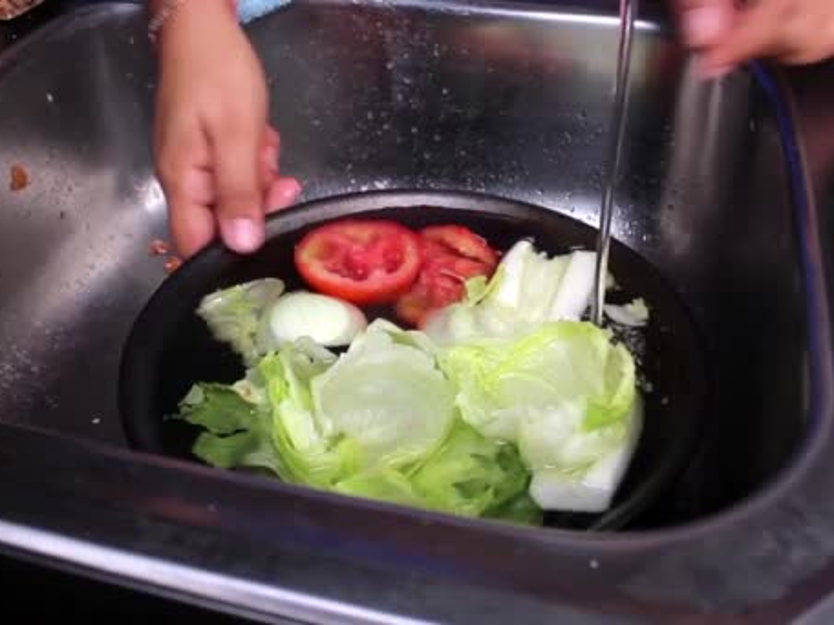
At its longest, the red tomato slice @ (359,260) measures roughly sixty-three millimetres.
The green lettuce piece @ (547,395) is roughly eighty-five millimetres across.
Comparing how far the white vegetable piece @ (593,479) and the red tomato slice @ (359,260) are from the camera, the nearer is the white vegetable piece.
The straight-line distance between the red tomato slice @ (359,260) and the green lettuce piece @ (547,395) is one hundred forty-eight millimetres.
